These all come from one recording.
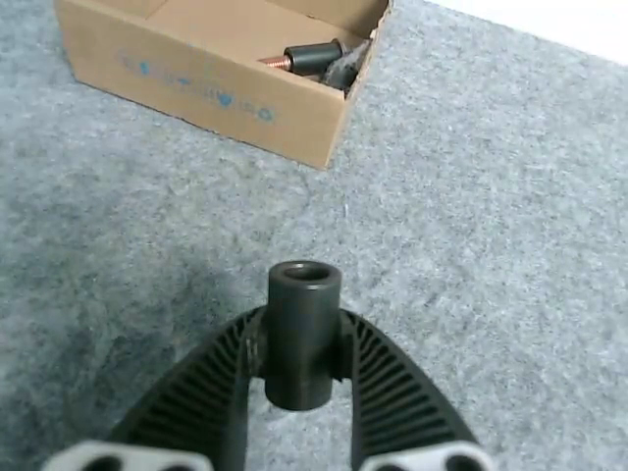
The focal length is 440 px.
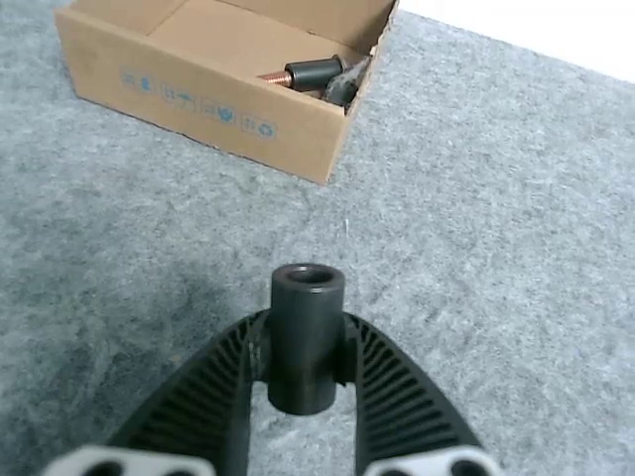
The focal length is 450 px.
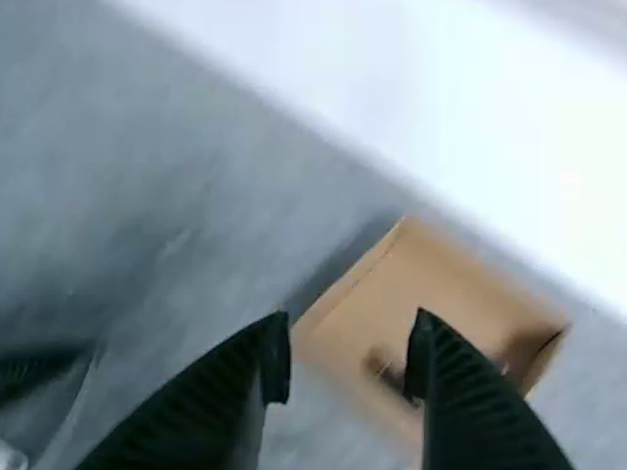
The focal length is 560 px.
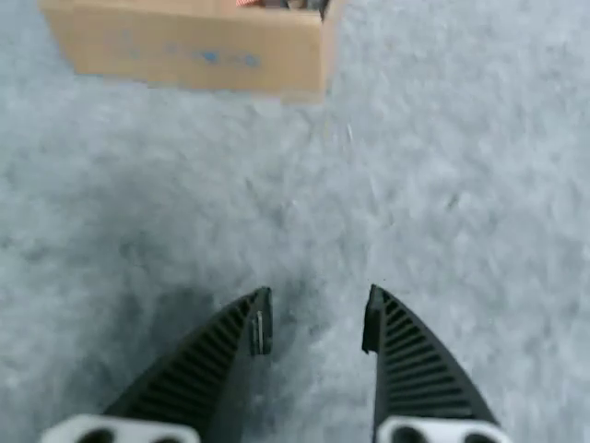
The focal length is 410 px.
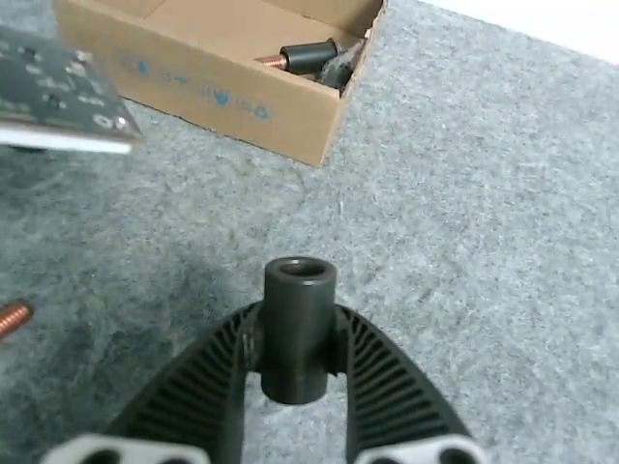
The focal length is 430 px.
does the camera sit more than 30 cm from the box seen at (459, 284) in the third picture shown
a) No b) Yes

b

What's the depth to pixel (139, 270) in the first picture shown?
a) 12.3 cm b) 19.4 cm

b

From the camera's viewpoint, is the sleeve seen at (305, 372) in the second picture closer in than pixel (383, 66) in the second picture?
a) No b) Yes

b

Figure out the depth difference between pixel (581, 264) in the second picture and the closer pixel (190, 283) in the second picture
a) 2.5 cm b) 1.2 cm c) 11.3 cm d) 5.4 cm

d

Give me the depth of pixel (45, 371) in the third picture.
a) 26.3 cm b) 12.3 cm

a

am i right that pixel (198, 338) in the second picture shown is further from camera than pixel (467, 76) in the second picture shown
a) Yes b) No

b

